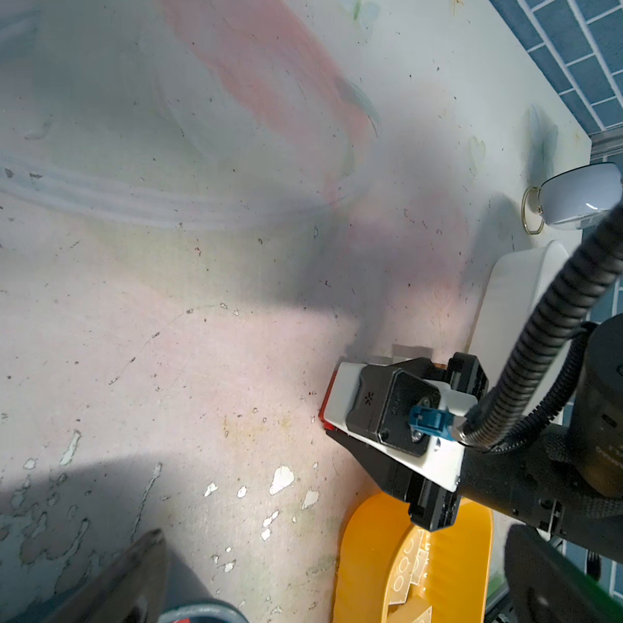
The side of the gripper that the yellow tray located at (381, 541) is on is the right.
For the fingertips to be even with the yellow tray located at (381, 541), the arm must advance 11 cm.
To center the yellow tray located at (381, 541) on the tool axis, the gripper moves 4 cm right and 16 cm down.
